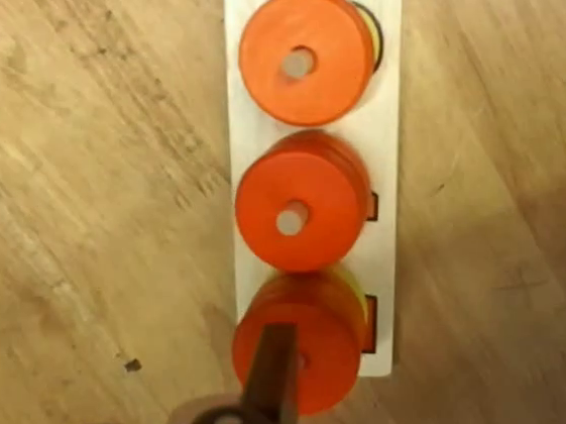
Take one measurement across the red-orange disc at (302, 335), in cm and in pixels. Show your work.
Physical span ≈ 3.5 cm
Opposite edges: (249, 308), (359, 365)
Span in pixels = sqrt((359 - 249)^2 + (365 - 308)^2) = 124 px
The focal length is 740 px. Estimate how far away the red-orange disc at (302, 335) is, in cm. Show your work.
Distance from the camera = focal length * physical span / span in pixels = 740 * 3.5 / 124 = 20.9 cm
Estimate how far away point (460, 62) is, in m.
0.229
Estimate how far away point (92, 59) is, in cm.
23.8
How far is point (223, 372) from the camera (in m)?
0.270
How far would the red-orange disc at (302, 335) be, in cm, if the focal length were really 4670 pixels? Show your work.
Distance from the camera = focal length * physical span / span in pixels = 4670 * 3.5 / 124 = 131.8 cm
